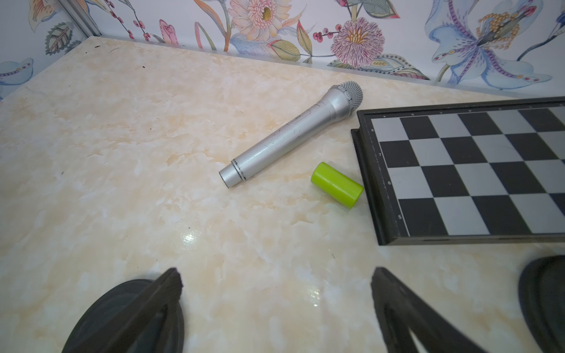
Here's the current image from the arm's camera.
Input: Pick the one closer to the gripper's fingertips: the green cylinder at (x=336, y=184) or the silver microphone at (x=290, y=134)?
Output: green cylinder
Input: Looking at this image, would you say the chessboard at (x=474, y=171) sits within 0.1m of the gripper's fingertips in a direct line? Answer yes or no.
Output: no
